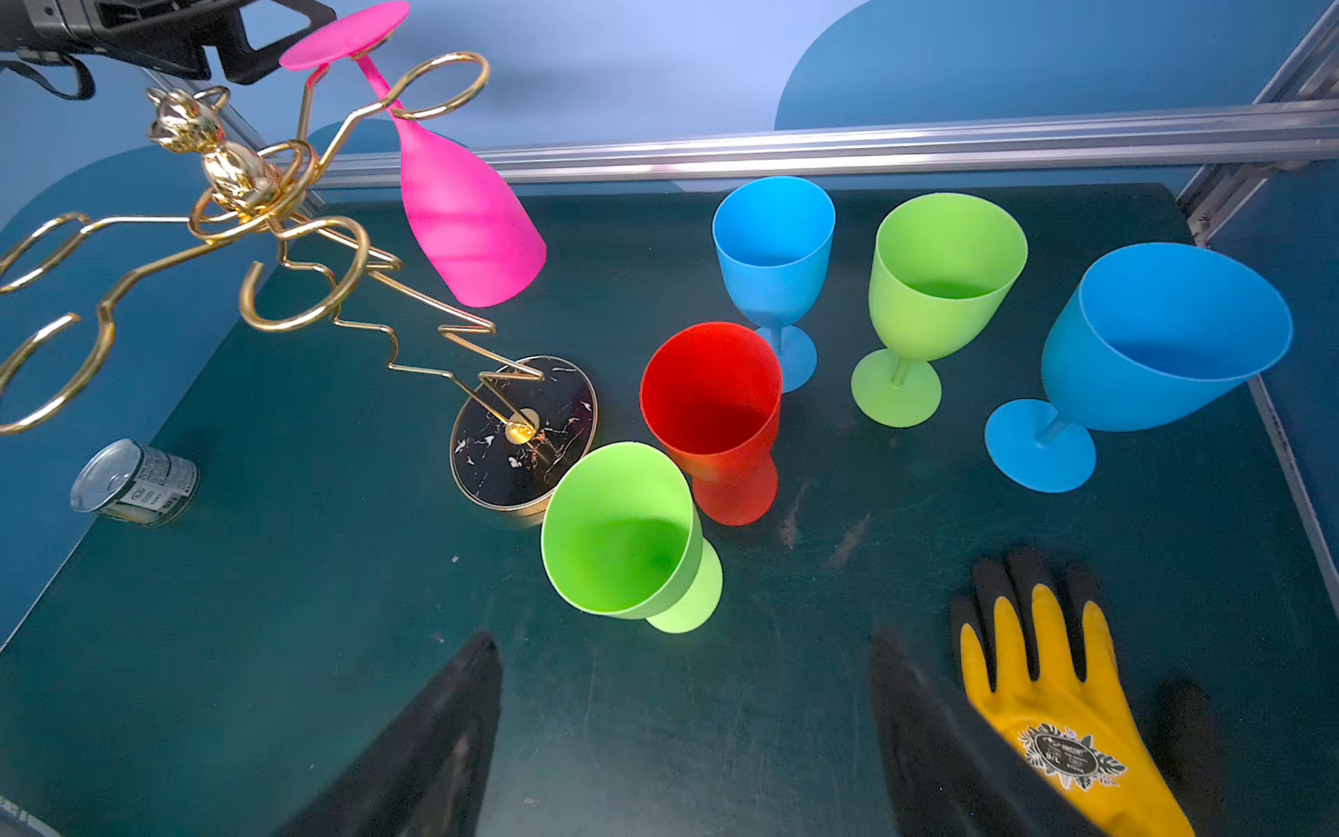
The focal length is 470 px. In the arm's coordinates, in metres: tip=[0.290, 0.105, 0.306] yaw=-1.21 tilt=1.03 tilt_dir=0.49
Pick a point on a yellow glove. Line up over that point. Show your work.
Yellow glove: pixel (1067, 722)
Spot straight below the gripper: (752, 681)
Offset right in the image ≈ 0.178 m
Offset up in the image ≈ -0.021 m
Image right, in the arm's axes = (cos(yaw), sin(yaw)) = (cos(-1.21), sin(-1.21)) = (0.353, -0.936)
Image up, in the arm's axes = (-sin(yaw), cos(yaw)) = (0.936, 0.353)
Move = offset right * image right + offset up * image up = 0.178 * (0.353, -0.936) + (-0.021) * (0.936, 0.353) = (0.043, -0.174) m
New position = tip + move = (0.290, 0.105) + (0.043, -0.174) = (0.333, -0.069) m
Distance to move = sqrt(0.043^2 + (-0.174)^2) = 0.179 m
Already lined up (within 0.02 m)? 0.179 >= 0.02, so no
